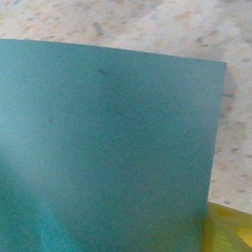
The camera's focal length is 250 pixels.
Length of the straight line joining the surface at (103, 15) and the thin flat book at (76, 145) in centimeters? Answer in JSON.
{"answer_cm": 10.3}

Length of the straight line joining the surface at (117, 251) and the surface at (251, 251) in centimeters? Answer in JSON.
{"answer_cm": 3.2}

Length of the straight line joining the surface at (155, 21) and the surface at (224, 201) in centimeters? Answer in JSON.
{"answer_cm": 10.2}

Length of the straight line joining the surface at (196, 50) and the surface at (198, 17) in centimeters? Answer in JSON.
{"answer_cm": 1.6}

Do you think the thin flat book at (76, 145) or the surface at (155, 21) is closer to the camera? Answer in JSON.
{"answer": "thin flat book at (76, 145)"}

What distance separates the surface at (251, 251) from the camera in centimeters? Answer in JSON.
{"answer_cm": 6.0}

In this picture, how far from the camera is the surface at (103, 15) in centimeters? Answer in JSON.
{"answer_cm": 13.4}

